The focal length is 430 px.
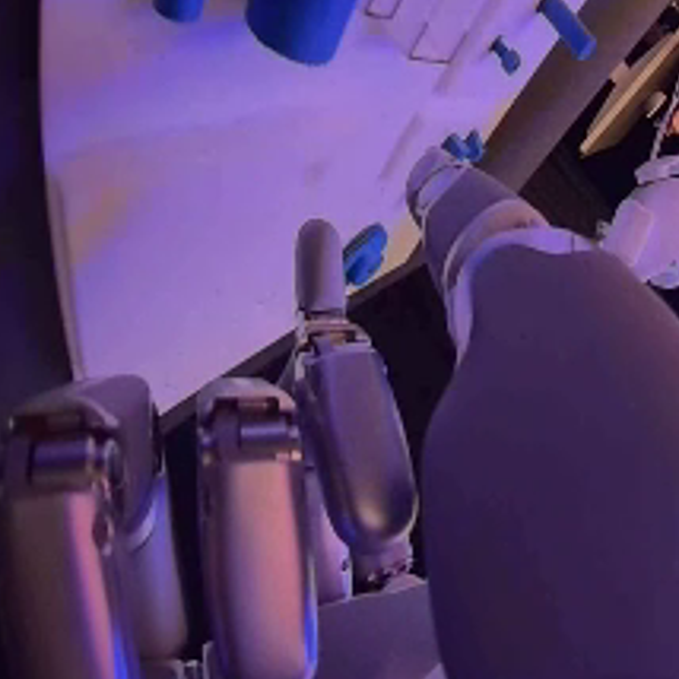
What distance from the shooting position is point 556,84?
0.409 meters

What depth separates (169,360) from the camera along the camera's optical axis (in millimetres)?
275

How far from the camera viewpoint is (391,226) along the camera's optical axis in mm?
398

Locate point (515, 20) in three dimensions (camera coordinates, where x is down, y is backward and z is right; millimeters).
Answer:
(-167, -230, 108)

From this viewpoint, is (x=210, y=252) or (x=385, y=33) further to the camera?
(x=210, y=252)

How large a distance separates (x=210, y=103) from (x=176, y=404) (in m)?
0.234

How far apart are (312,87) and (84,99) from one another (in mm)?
102

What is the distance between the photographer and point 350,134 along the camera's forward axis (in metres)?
0.232

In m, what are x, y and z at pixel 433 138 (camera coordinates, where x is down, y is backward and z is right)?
(-0.120, -0.297, 0.066)

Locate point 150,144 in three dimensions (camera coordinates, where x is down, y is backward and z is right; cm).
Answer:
(-5.6, -14.5, -7.1)

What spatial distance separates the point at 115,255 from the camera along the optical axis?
171 millimetres

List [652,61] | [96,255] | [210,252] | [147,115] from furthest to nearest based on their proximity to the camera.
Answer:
1. [652,61]
2. [210,252]
3. [96,255]
4. [147,115]

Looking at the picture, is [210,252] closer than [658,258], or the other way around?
[210,252]

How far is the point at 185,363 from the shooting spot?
0.299 metres

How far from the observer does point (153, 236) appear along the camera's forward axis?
7.13 inches

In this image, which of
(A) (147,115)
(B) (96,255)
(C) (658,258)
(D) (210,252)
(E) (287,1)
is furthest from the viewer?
(C) (658,258)

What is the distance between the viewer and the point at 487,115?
1.082 feet

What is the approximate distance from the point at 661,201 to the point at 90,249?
0.443 metres

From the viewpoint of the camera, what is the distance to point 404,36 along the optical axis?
169mm

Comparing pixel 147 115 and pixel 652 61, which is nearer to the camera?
pixel 147 115

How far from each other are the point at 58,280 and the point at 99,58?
7.9 centimetres

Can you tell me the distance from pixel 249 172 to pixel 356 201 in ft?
0.405
